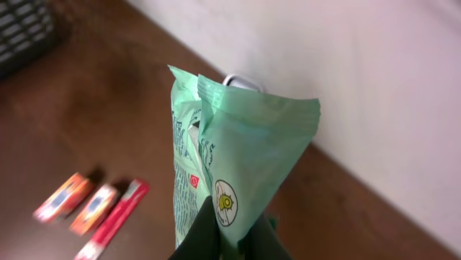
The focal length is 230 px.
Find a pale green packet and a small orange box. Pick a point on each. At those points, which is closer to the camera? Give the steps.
Pale green packet: at (245, 177), depth ≈ 7.3 cm
Small orange box: at (91, 216), depth ≈ 36.6 cm
Depths: 7.3 < 36.6
Answer: pale green packet
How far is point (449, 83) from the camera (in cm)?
32.8
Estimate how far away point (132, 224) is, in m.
0.42
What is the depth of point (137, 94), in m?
0.51
